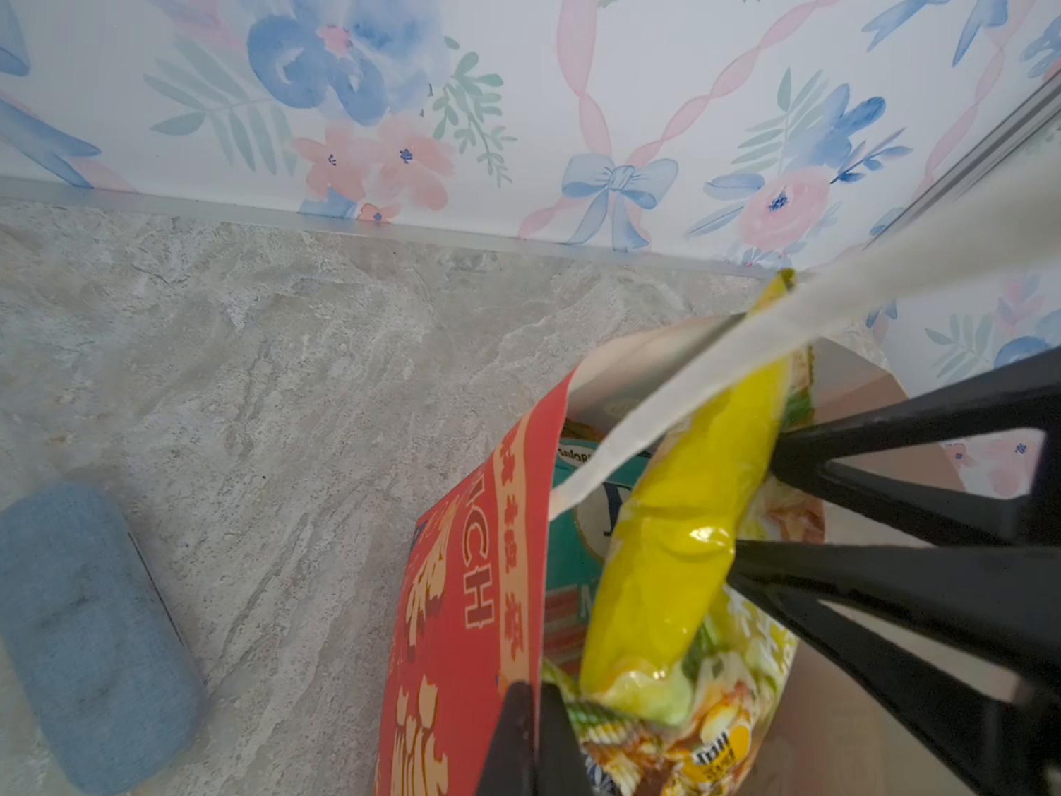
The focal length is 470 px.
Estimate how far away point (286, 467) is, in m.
0.347
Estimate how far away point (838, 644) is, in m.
0.115
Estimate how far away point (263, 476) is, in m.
0.339
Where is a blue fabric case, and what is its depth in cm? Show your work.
Pixel: (101, 660)
Opposite edges: (22, 500), (154, 772)
Size in pixels = sqrt((154 - 22)^2 + (772 - 500)^2) = 302 px
Actual size ≈ 15.7 cm
Depth = focal length * actual size / size in pixels = 470 * 15.7 / 302 = 24.4 cm
